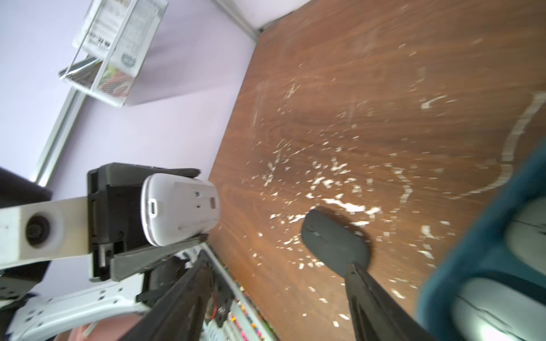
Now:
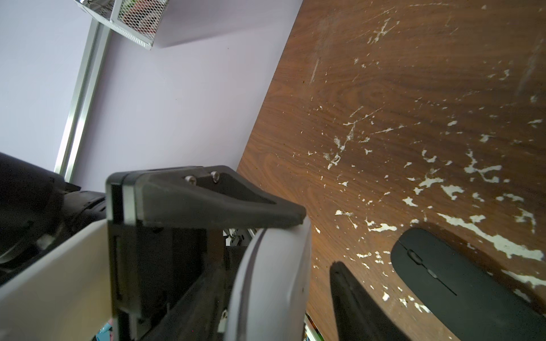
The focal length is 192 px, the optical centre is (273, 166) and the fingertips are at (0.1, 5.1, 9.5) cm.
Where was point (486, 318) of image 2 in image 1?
[340, 250]
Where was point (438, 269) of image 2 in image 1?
[319, 230]
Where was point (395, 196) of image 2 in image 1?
[303, 194]
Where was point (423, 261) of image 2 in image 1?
[312, 228]
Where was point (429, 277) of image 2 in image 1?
[315, 237]
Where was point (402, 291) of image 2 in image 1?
[309, 257]
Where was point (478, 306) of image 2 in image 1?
[337, 244]
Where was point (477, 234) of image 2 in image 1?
[340, 205]
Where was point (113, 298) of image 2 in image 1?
[90, 237]
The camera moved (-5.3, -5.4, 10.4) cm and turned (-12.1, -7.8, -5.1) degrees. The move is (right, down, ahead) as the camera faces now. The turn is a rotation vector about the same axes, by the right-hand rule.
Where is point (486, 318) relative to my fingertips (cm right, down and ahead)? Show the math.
Same point in image 1: (340, 250)
Lens distortion: small
With the camera's turn undone = (340, 250) rotated by (12.1, 7.8, 5.1) degrees = (359, 215)
Parallax in x = 359 - 486 = -127 px
Pixels from centre = 359 - 273 = 86 px
Depth = (focal length * move right - pixels from centre * move ahead) / parallax = (192 * (-5.3) - 86 * 10.4) / (-127) = (-1017.6 - 894.4) / (-127) = -1912 / (-127) = 15.1 cm
Right of the camera ~ 16.7 cm
Down from the camera ~ 11.3 cm
From the fingertips = (right, down, depth) - fingertips = (16.7, 11.3, 15.1) - (0.1, 5.1, 9.5) = (16.6, 6.2, 5.6) cm
Between the fingers? no
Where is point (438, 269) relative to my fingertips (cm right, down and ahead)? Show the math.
Same point in image 1: (319, 230)
Lens distortion: small
With the camera's turn undone = (319, 230) rotated by (12.1, 7.8, 5.1) degrees = (341, 194)
Parallax in x = 341 - 438 = -97 px
Pixels from centre = 341 - 273 = 68 px
Depth = (focal length * move right - pixels from centre * move ahead) / parallax = (192 * (-5.3) - 68 * 10.4) / (-97) = (-1017.6 - 707.2) / (-97) = -1724.8 / (-97) = 17.8 cm
Right of the camera ~ 15.3 cm
Down from the camera ~ 9.0 cm
From the fingertips = (right, down, depth) - fingertips = (15.3, 9.0, 17.8) - (0.1, 5.1, 9.5) = (15.2, 3.9, 8.3) cm
Between the fingers? no
